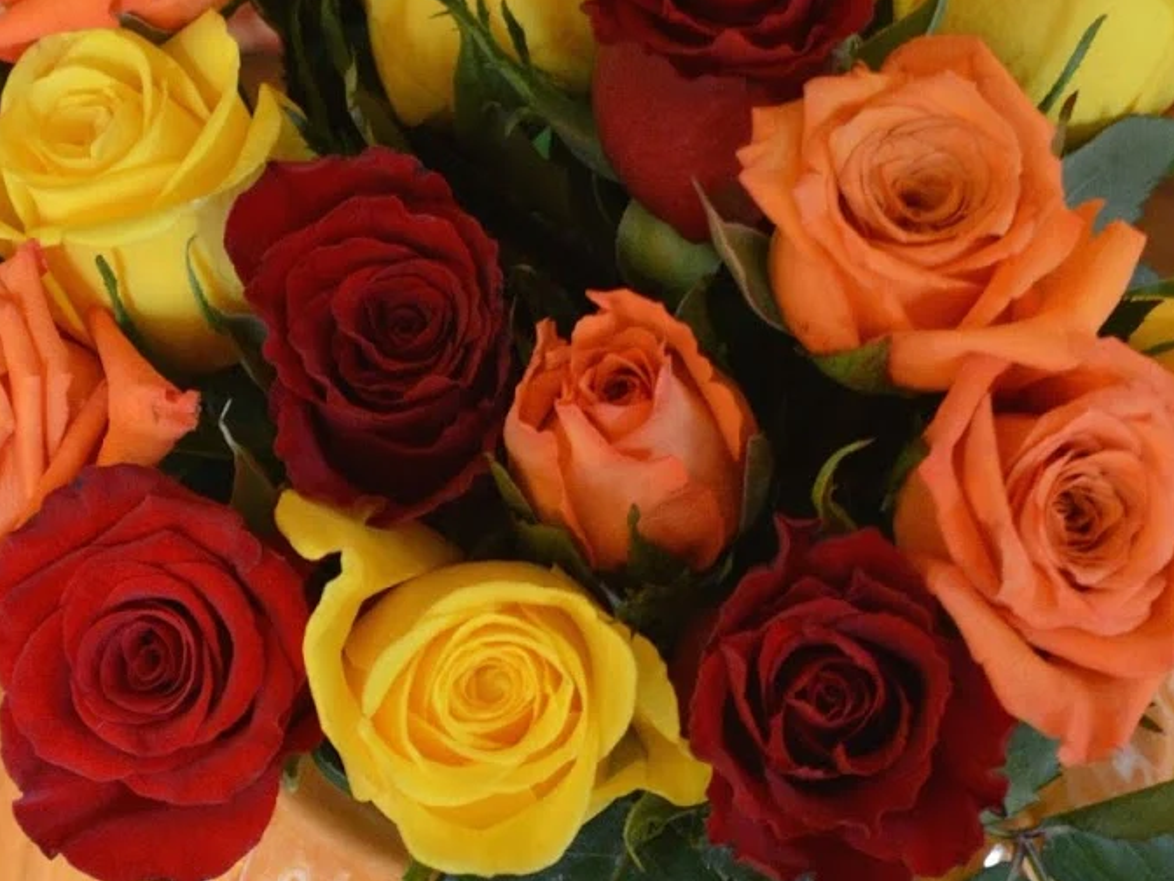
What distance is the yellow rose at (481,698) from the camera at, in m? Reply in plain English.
0.52 m.

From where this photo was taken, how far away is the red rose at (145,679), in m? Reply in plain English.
Its depth is about 0.52 m.

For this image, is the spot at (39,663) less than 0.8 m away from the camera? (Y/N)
Y

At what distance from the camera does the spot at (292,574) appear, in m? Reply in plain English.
That's 0.53 m.

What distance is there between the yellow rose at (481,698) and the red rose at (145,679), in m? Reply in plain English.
About 0.05 m apart.

